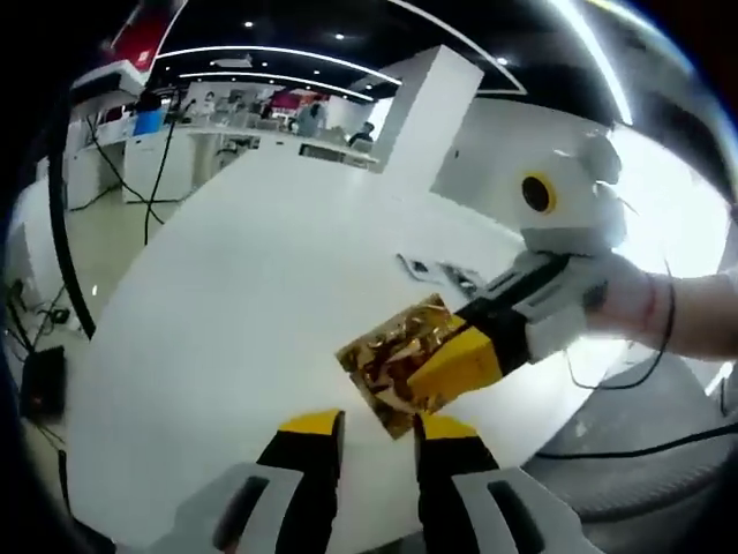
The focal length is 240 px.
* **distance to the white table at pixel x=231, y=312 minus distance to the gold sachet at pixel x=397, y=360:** 4.1 centimeters
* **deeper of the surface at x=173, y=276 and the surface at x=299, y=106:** the surface at x=299, y=106
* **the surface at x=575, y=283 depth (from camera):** 9.5 centimeters
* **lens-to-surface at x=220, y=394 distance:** 11.0 centimeters
